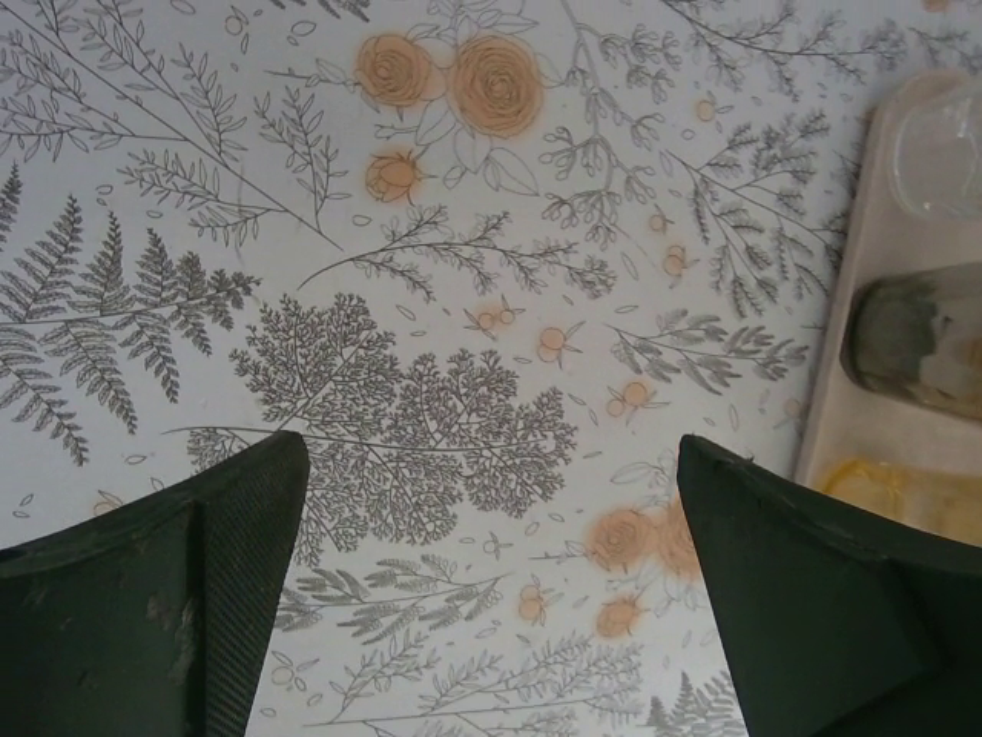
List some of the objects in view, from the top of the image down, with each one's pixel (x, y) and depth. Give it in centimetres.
clear plastic cup: [938, 148]; 29.1 cm
glass jar: [916, 337]; 23.9 cm
beige tray: [844, 421]; 30.1 cm
yellow translucent container: [944, 504]; 23.6 cm

